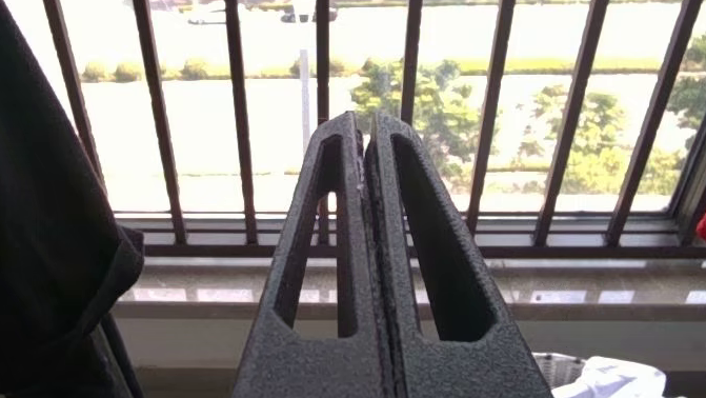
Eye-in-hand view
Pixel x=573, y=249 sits 49 inches from the camera.
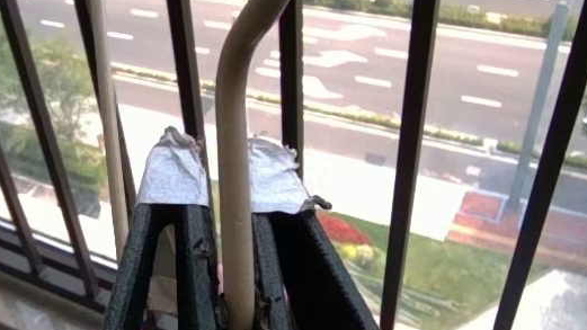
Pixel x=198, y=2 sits 32 inches from the camera.
